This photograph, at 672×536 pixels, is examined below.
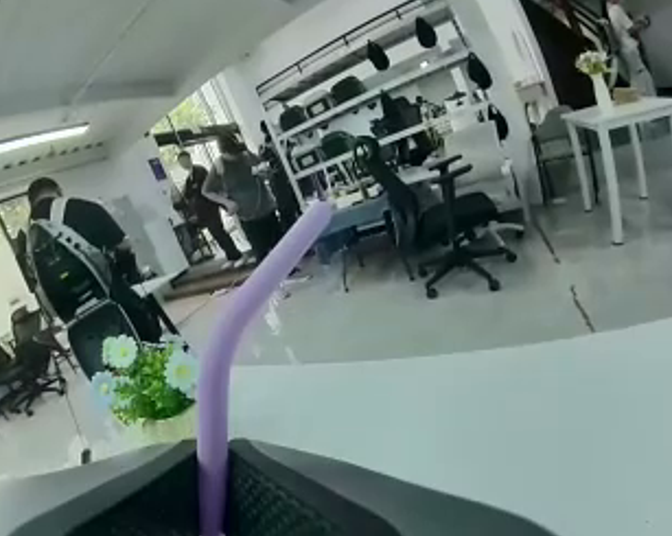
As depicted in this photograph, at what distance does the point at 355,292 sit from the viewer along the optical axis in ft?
8.796

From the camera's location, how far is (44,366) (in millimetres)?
2645

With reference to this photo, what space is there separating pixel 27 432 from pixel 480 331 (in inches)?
144.29

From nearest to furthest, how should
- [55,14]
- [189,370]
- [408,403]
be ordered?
[189,370]
[408,403]
[55,14]

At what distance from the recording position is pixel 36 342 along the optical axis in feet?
8.382

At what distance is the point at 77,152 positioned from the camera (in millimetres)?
3879

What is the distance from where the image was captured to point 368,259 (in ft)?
10.619

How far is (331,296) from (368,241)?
2.911 feet

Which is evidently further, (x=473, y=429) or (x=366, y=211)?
(x=366, y=211)

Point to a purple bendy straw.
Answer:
(215, 451)

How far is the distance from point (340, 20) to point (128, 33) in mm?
6847

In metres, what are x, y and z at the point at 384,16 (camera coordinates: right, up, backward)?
(1.505, 5.931, -7.244)

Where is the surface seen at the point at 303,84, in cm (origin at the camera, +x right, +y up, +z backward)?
(-24.4, 186.2, -318.8)

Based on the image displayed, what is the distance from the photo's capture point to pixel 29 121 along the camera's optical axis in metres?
2.493

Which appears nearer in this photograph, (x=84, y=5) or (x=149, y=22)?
(x=84, y=5)

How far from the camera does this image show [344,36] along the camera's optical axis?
7.429 metres

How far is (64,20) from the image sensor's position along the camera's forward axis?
1595mm

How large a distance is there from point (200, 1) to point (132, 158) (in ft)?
10.205
